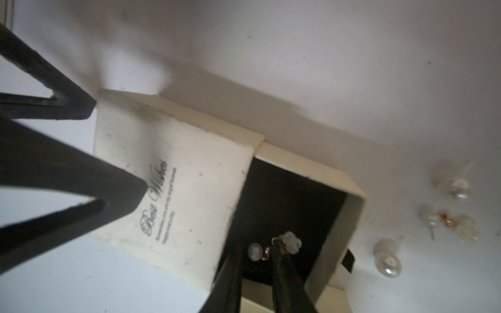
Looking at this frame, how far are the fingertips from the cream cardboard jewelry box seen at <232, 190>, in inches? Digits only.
1.6
